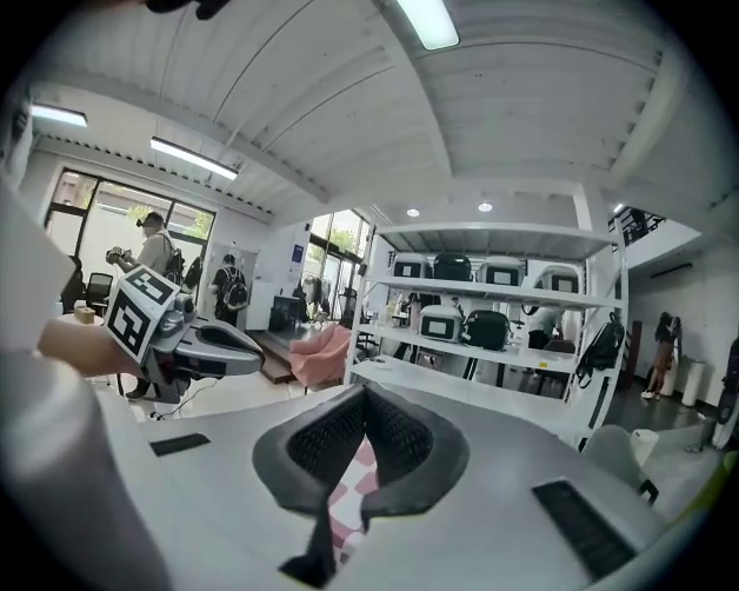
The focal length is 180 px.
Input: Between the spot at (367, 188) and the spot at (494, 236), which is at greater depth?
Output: That would be the spot at (367, 188).
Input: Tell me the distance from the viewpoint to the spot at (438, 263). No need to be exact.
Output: Roughly 1.4 meters from the viewpoint.
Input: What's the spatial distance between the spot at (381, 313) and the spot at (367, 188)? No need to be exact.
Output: Looks like 1.9 meters.
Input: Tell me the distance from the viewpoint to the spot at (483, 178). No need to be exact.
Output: It's roughly 1.5 meters from the lens.
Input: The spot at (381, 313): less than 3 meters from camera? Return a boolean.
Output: True
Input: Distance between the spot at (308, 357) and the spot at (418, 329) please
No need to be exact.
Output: Around 1.1 meters.
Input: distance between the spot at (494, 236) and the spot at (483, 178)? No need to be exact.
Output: About 0.9 meters, straight-line.
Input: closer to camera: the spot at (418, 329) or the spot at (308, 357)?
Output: It's the spot at (418, 329).
